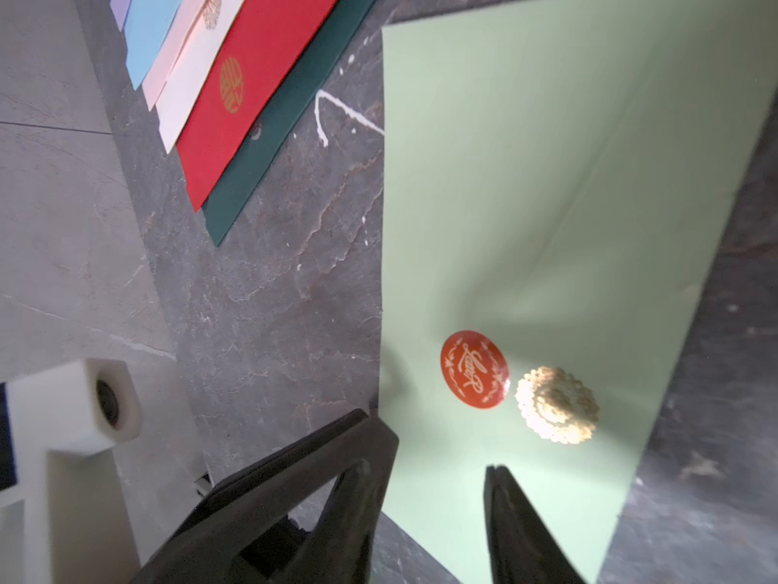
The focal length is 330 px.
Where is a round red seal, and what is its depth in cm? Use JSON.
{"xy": [474, 369], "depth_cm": 12.7}
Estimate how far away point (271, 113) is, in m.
0.166
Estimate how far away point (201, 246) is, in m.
0.260
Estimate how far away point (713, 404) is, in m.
0.084
